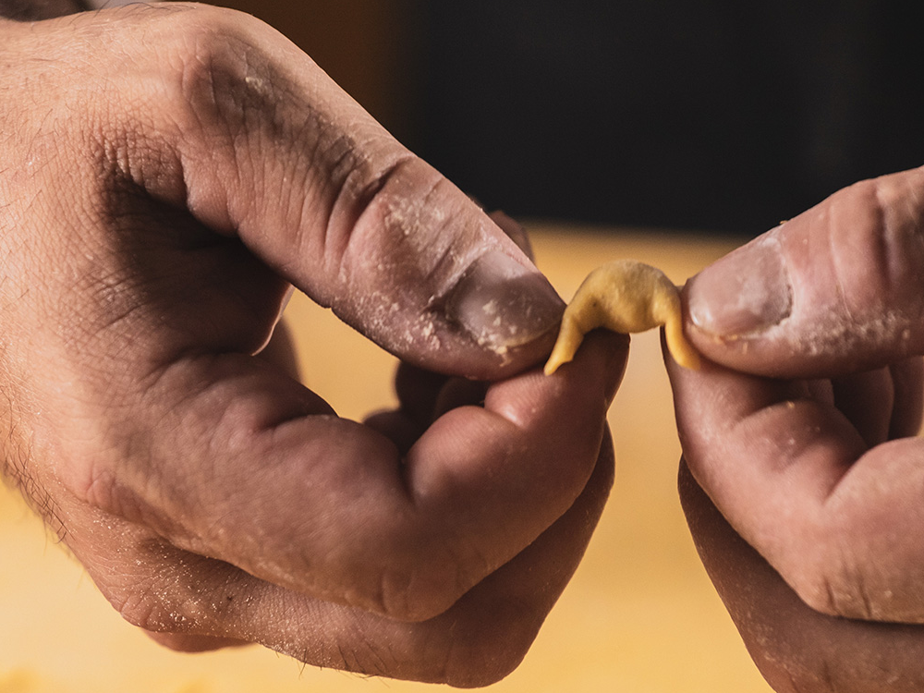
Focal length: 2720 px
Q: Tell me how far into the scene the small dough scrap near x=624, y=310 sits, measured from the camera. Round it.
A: 40 cm
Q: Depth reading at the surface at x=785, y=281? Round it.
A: 39 cm
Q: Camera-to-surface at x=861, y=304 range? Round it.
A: 39 cm
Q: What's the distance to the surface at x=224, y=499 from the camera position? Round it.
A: 40 cm
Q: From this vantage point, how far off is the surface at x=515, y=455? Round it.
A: 40 cm
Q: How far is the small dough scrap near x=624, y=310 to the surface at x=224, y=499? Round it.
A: 7 cm
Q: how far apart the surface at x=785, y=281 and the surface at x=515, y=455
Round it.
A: 5 cm
